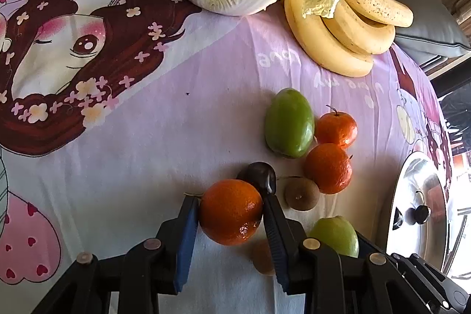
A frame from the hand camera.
### Tell me the width of the green fruit at pixel (290, 116) in the real world. (in centimeters)
3.6 cm.

### Depth estimate for the steel bowl, please. (in centimeters)
24.0 cm.

### What is the depth value of the green fruit at pixel (290, 116)? (in centimeters)
14.9 cm.

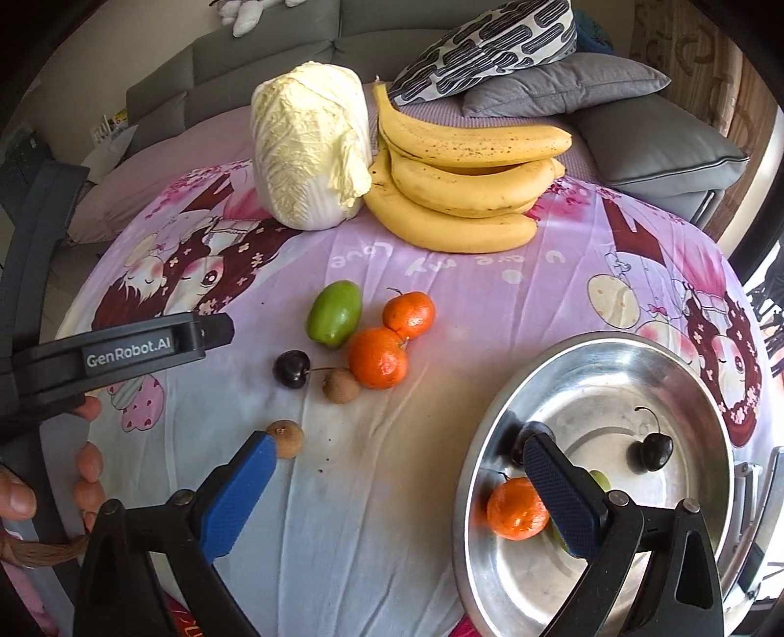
### Tell me the width of the small brown fruit at pixel (341, 388) in the real world. (in centimeters)
2.3 cm.

### Depth estimate for the tangerine at pixel (518, 514), please. (in centimeters)
13.1 cm.

### What is the depth value of the tray? (in centimeters)
18.3 cm.

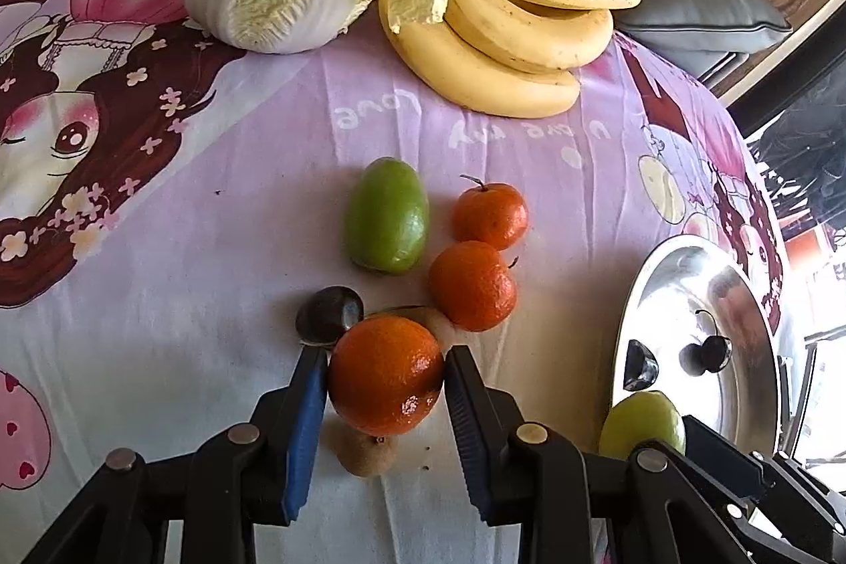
### Depth estimate for the green fruit at pixel (385, 225), please. (in centimeters)
16.2 cm.

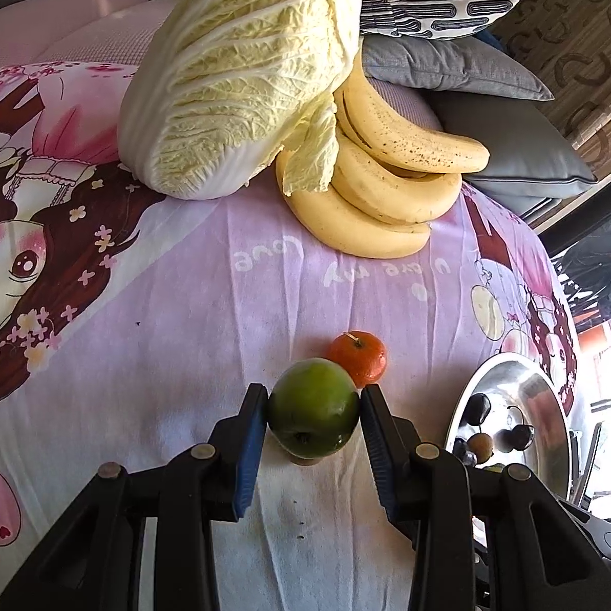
### Depth estimate for the round green fruit, please. (in centimeters)
10.7 cm.

